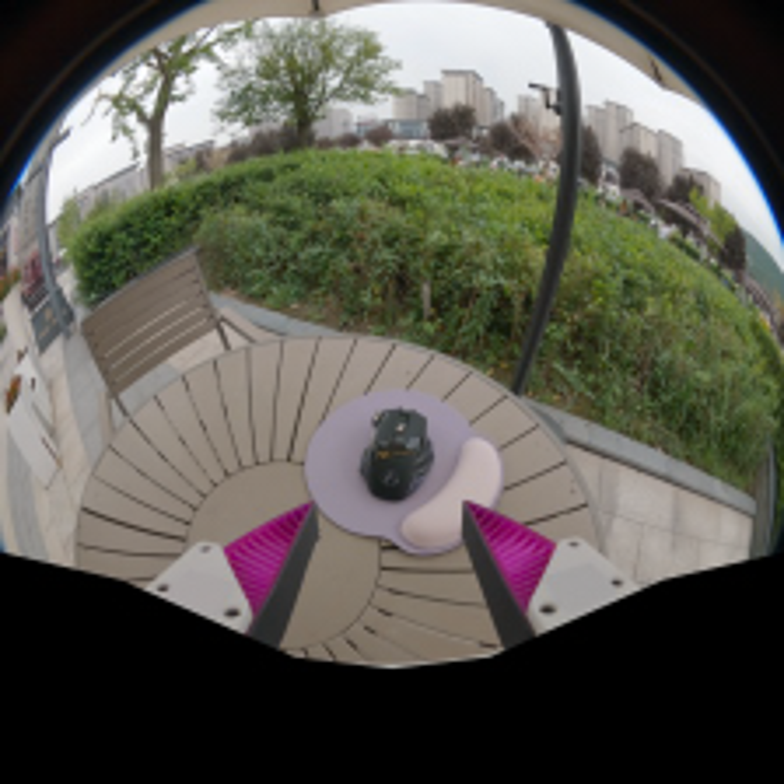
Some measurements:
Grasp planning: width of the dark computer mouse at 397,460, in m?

My estimate is 0.081 m.

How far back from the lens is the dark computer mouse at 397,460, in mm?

Maybe 344 mm.

